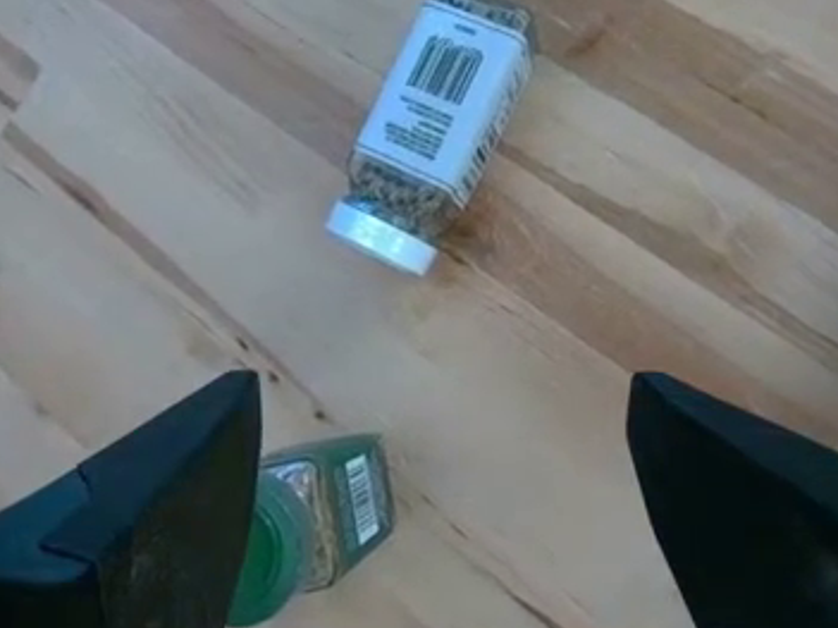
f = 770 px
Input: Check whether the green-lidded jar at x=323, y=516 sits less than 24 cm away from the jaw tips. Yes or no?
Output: yes
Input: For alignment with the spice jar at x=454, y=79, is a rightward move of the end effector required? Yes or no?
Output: yes
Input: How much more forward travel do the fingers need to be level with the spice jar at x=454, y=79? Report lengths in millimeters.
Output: about 197 mm
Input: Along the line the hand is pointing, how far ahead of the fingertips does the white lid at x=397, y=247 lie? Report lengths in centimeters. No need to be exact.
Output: about 18 cm
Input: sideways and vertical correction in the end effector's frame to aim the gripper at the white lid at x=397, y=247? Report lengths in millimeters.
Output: 3 mm to the left, then 38 mm down
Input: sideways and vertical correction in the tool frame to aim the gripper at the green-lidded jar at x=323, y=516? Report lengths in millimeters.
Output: 28 mm to the left, then 104 mm down
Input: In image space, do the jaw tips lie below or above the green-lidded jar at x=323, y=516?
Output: above
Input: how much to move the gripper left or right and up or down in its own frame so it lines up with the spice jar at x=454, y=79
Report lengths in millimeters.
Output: 18 mm to the right, then 21 mm up
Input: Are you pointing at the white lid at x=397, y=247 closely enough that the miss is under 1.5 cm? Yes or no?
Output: no
